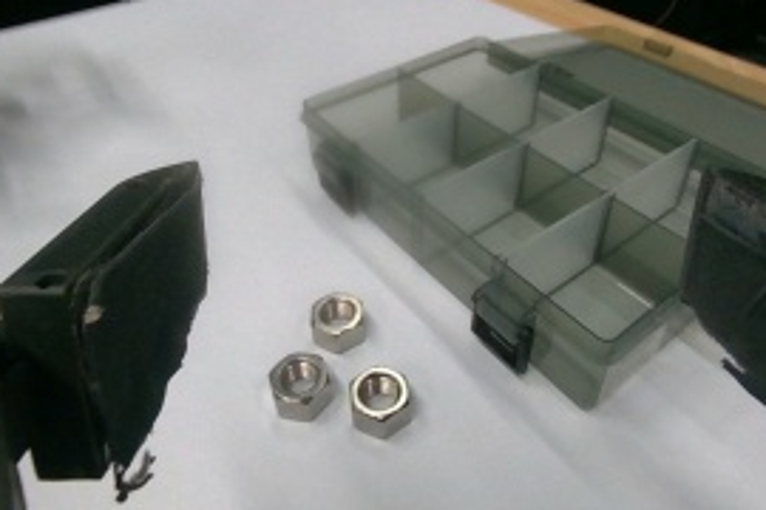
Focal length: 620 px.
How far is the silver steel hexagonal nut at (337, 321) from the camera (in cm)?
25.2
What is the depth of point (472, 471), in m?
0.206
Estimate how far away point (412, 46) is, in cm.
46.6
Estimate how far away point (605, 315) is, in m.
0.254
